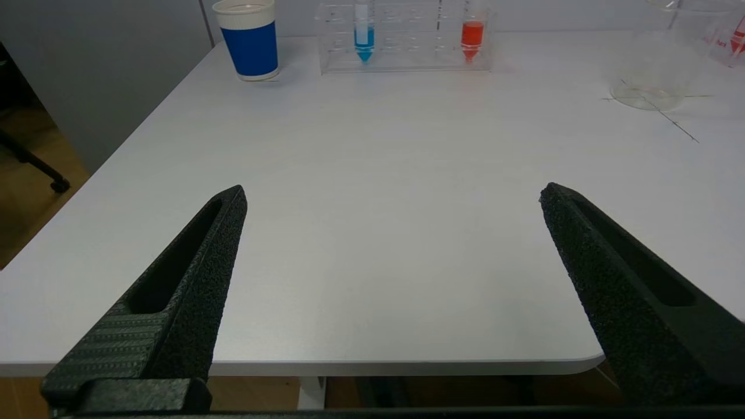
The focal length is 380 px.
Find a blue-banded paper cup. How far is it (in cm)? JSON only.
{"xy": [241, 32], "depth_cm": 47.0}
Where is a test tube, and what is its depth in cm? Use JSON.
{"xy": [361, 41], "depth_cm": 51.8}
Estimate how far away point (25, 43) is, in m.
0.752
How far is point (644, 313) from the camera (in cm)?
7.5
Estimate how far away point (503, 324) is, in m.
0.227
